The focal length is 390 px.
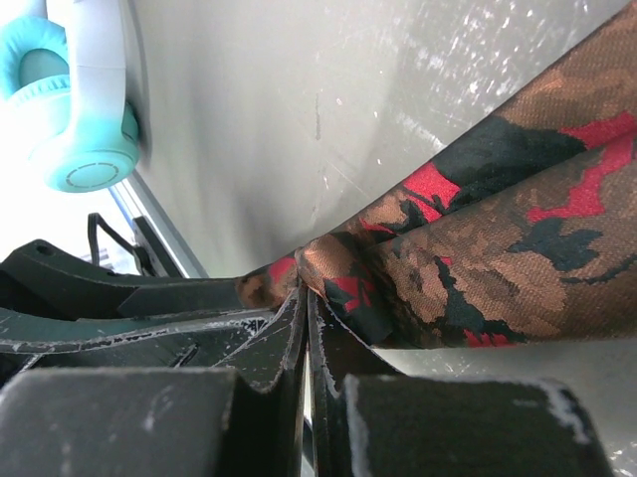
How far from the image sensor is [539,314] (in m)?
0.074

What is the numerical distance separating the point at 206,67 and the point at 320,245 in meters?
0.110

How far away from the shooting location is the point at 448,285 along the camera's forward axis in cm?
9.2

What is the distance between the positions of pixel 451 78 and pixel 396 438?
0.082 m

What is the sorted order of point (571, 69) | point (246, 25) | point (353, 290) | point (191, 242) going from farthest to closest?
point (191, 242), point (246, 25), point (353, 290), point (571, 69)

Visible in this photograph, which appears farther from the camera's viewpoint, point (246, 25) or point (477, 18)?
point (246, 25)

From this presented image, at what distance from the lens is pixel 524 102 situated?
0.239 feet

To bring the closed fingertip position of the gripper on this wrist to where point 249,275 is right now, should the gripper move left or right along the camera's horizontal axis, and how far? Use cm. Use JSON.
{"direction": "left", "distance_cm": 2.8}

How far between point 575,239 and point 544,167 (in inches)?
0.70

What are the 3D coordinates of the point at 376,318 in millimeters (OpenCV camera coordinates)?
(17, 22, 113)

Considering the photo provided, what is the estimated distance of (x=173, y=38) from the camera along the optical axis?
0.633 ft

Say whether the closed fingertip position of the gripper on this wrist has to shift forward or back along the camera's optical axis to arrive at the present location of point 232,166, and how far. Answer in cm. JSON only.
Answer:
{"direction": "forward", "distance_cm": 4.1}

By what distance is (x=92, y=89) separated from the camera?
0.223m

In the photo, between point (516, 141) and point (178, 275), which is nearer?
point (516, 141)

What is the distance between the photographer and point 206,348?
149 mm

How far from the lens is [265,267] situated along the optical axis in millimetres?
173

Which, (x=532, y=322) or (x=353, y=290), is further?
(x=353, y=290)

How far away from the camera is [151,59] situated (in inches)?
8.86

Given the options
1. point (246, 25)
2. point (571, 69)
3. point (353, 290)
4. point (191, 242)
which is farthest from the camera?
point (191, 242)

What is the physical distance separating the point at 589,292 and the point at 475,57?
0.052m

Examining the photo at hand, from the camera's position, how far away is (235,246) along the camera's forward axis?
222 mm

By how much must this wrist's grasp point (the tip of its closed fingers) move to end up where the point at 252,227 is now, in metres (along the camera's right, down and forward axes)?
(-0.029, -0.028, 0.047)

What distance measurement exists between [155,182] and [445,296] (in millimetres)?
267

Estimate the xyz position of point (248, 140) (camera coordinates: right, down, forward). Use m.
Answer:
(-0.030, -0.044, 0.169)

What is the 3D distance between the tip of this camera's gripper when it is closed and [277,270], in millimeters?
20

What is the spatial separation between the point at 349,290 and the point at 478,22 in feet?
0.239

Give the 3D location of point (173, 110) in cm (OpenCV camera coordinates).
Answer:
(-8.4, -7.6, 22.5)
